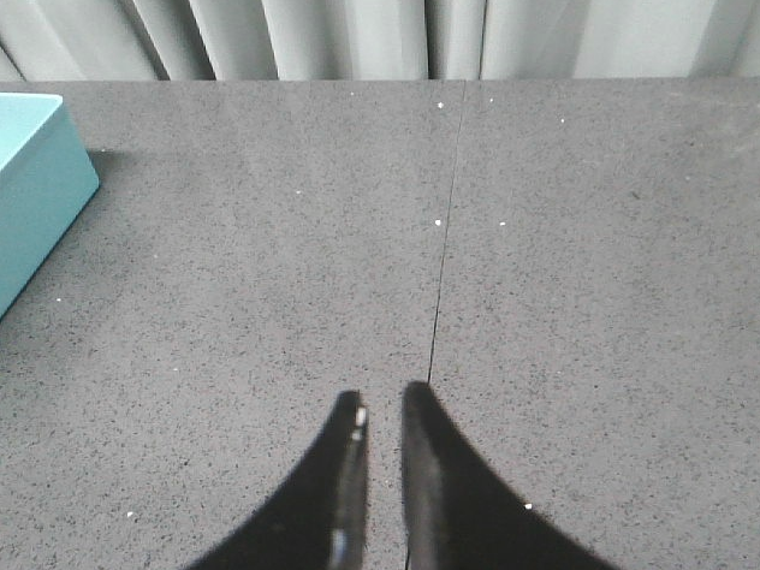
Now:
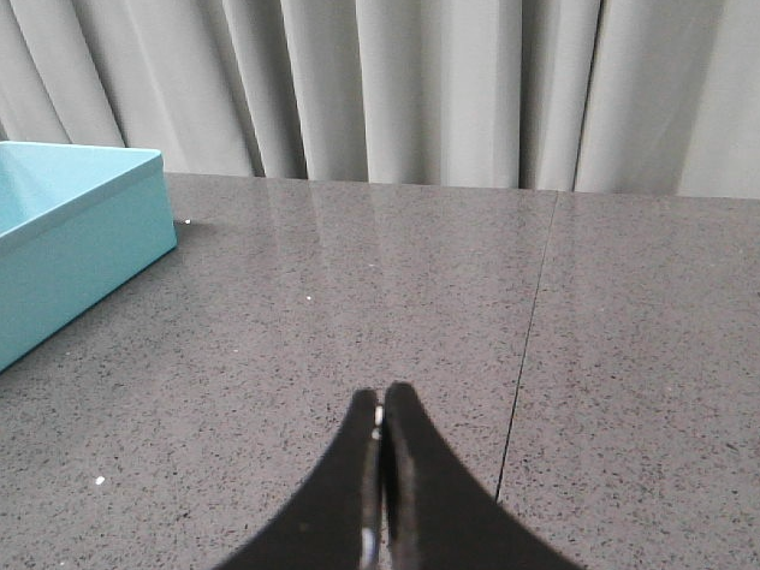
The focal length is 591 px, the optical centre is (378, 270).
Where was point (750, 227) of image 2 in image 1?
[633, 115]
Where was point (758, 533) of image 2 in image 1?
[609, 417]
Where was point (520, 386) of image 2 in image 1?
[438, 311]
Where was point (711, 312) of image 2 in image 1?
[592, 216]
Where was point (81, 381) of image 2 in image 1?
[56, 351]
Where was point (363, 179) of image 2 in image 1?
[273, 77]
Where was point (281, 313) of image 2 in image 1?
[224, 256]
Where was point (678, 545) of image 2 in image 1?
[554, 434]
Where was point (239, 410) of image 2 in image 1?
[208, 363]
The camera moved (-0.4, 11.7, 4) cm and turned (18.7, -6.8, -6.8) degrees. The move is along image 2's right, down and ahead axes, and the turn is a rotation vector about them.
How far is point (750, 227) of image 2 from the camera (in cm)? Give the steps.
Same point in image 1: (633, 115)
Lens distortion: small
Without the rotation = (633, 115) rotated by (-18.7, 6.8, 6.8) degrees = (720, 344)
Shift in y = 344 - 227 = 117 px
Pixels from centre = 344 - 270 = 74 px
Depth = (focal length * move down - pixels from centre * move ahead) / shift = (591 * 11.7 - 74 * 4) / 117 = (6914.7 - 296) / 117 = 6618.7 / 117 = 56.6 cm
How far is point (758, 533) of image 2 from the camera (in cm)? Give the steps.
Same point in image 1: (609, 417)
Lens distortion: small
Without the rotation = (609, 417) rotated by (-18.7, 6.8, 6.8) degrees = (705, 706)
Shift in y = 706 - 533 = 173 px
Pixels from centre = 706 - 270 = 436 px
Depth = (focal length * move down - pixels from centre * move ahead) / shift = (591 * 11.7 - 436 * 4) / 173 = (6914.7 - 1744) / 173 = 5170.7 / 173 = 29.9 cm
